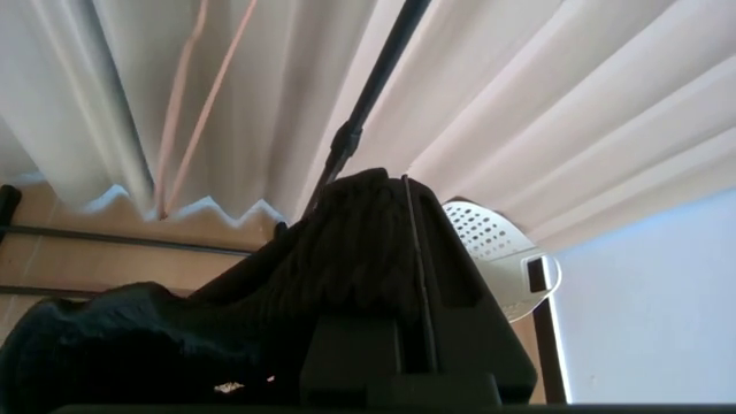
The spot at (228, 159) lies at roughly 892 mm from the camera.
Seen from the camera, the spot at (565, 46) lies at a depth of 606 mm.
The z-distance from the camera to the spot at (516, 133) is 809 mm.
The distance between the lens and the spot at (355, 60) is 569 mm.
As far as I can tell, the spot at (259, 74) is 664 mm from the camera.
Looking at the spot at (477, 130) and the spot at (121, 247), what sits nearer the lens is the spot at (477, 130).
